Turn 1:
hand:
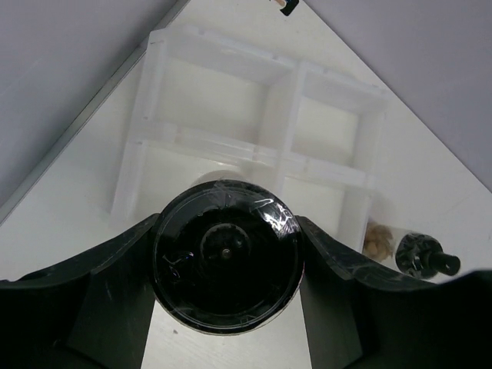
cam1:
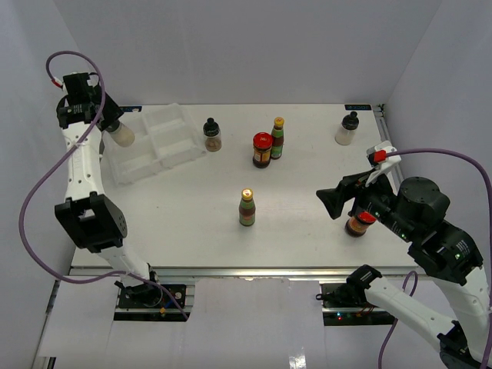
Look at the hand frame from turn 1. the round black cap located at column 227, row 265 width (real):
5.9 cm
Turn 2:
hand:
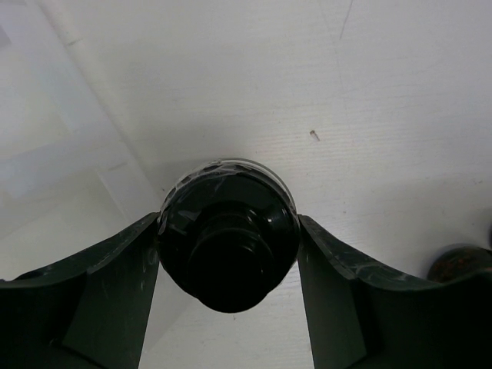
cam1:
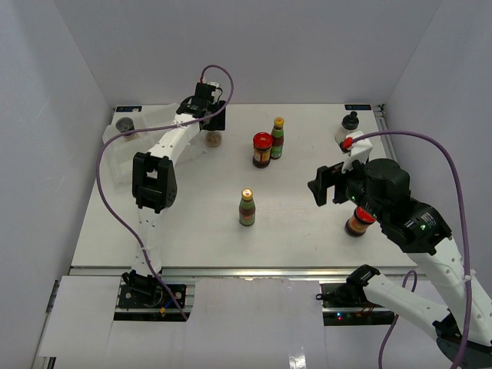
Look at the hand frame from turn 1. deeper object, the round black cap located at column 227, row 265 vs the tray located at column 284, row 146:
The tray
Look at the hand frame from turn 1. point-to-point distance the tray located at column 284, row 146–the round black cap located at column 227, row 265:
25.5 cm
